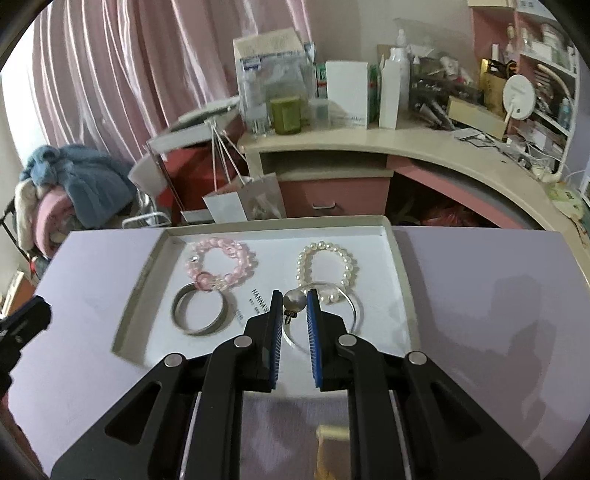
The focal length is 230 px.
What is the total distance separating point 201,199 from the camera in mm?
622

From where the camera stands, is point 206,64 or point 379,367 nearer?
point 379,367

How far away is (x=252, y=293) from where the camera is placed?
23.3 cm

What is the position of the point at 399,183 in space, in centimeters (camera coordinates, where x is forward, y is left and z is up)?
(59.8, -30.2, 16.3)

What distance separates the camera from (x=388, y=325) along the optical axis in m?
0.190

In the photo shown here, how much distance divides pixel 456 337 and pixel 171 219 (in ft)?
2.605

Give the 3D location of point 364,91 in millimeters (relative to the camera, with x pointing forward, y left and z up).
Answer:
(466, -174, 373)

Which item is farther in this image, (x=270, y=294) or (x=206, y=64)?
(x=206, y=64)

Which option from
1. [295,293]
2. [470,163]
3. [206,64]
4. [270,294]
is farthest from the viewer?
[206,64]

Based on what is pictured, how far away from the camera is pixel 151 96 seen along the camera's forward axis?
647 millimetres

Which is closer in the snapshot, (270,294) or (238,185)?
(270,294)

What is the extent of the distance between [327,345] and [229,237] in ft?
0.758

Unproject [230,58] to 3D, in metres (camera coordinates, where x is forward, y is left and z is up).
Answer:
(0.622, 0.239, 0.673)

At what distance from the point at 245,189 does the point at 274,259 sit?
325 mm

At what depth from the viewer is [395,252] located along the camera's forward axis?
0.739 feet

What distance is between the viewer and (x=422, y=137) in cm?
49.9

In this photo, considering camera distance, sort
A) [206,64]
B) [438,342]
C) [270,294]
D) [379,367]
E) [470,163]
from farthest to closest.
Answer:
1. [206,64]
2. [470,163]
3. [270,294]
4. [438,342]
5. [379,367]

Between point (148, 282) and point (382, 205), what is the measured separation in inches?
24.58

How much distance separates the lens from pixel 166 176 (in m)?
0.552

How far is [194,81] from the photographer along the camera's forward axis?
0.671 m

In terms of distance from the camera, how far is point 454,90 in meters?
0.532

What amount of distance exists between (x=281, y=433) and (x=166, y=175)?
0.638 m

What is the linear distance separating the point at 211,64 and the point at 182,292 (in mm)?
807
